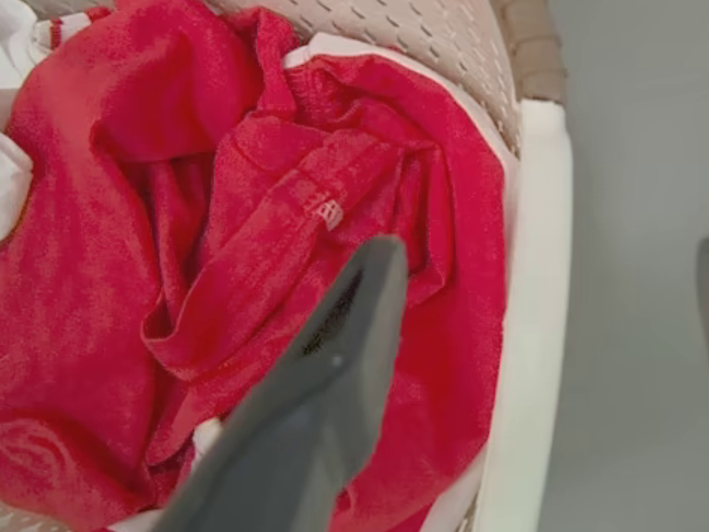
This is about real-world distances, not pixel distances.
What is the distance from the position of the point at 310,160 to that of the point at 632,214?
12.7 cm

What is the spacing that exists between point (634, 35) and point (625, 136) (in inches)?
1.67

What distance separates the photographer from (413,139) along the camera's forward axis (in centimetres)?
27.6

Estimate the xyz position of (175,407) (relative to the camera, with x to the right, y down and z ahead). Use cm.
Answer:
(-6.1, 4.9, 28.9)

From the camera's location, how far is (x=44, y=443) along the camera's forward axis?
0.963ft

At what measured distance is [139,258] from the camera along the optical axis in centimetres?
28.0

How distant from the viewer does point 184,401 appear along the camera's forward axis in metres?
0.285

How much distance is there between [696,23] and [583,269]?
11.1 centimetres

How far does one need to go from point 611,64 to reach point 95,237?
0.203 m

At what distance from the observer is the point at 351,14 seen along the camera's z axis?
25.9cm

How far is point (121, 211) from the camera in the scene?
27.9 cm

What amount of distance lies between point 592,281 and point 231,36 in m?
0.166

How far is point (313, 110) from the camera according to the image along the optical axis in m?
0.280

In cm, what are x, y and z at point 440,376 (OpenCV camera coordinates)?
(2.8, 3.6, 24.7)

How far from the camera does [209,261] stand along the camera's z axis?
27.2cm

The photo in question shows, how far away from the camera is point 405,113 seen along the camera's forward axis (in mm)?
276

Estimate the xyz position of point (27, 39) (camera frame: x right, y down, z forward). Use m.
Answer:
(-0.123, -0.088, 0.317)

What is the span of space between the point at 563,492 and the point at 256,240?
152mm
